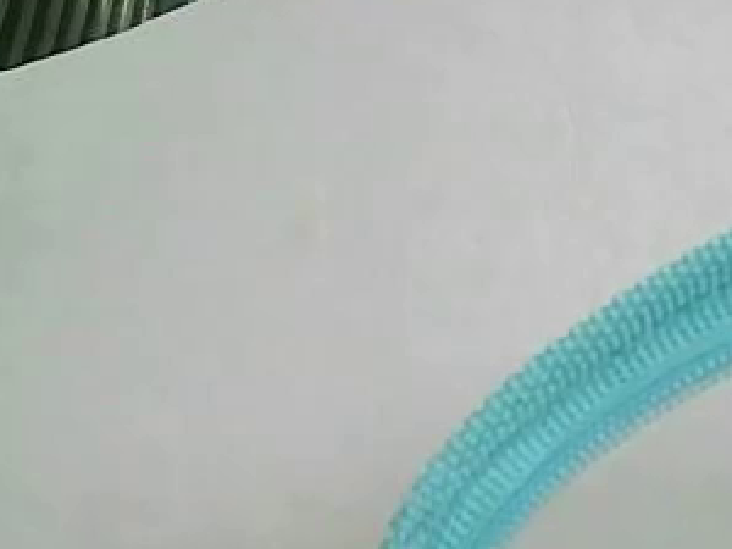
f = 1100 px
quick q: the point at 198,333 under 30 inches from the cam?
Yep.
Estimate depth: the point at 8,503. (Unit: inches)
Roughly 14.3 inches.
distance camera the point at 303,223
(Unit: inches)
Roughly 14.0 inches.
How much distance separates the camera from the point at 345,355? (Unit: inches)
Roughly 13.0 inches.
